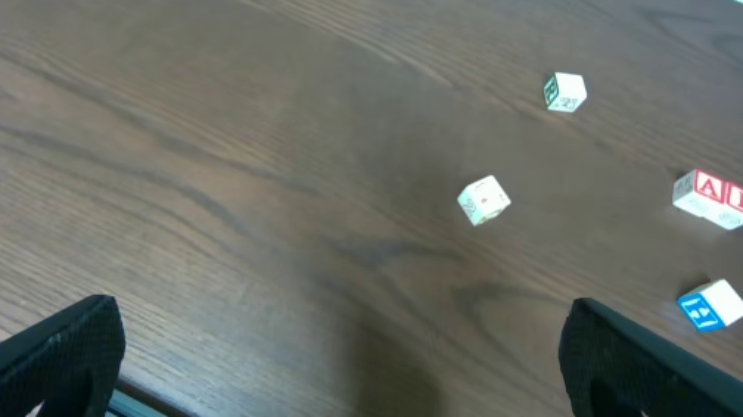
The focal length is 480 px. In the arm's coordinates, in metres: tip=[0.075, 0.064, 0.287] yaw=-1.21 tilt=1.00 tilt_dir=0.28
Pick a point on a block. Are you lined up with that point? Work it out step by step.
Block: at (712, 305)
Spot straight below the gripper: (285, 403)
Gap right in the picture ~ 0.348 m
Gap up in the picture ~ 0.076 m
Picture right, in the arm's axes = (cos(yaw), sin(yaw)) = (cos(-1.21), sin(-1.21)) = (0.353, -0.936)
Picture up, in the arm's axes = (-sin(yaw), cos(yaw)) = (0.936, 0.353)
Move = gap right * picture right + gap up * picture up = 0.348 * (0.353, -0.936) + 0.076 * (0.936, 0.353) = (0.194, -0.299) m
New position = tip + move = (0.075, 0.064) + (0.194, -0.299) = (0.269, -0.235) m
Distance to move = sqrt(0.194**2 + (-0.299)**2) = 0.356 m
Lined up (within 0.02 m)? 0.356 >= 0.02, so no
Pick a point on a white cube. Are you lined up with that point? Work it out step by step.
White cube: at (484, 201)
Spot straight below the gripper: (285, 403)
Gap right in the picture ~ 0.164 m
Gap up in the picture ~ 0.162 m
Picture right, in the arm's axes = (cos(yaw), sin(yaw)) = (cos(-1.21), sin(-1.21)) = (0.353, -0.936)
Picture up, in the arm's axes = (-sin(yaw), cos(yaw)) = (0.936, 0.353)
Move = gap right * picture right + gap up * picture up = 0.164 * (0.353, -0.936) + 0.162 * (0.936, 0.353) = (0.210, -0.096) m
New position = tip + move = (0.075, 0.064) + (0.210, -0.096) = (0.285, -0.032) m
Distance to move = sqrt(0.210**2 + (-0.096)**2) = 0.231 m
Lined up (within 0.02 m)? 0.231 >= 0.02, so no
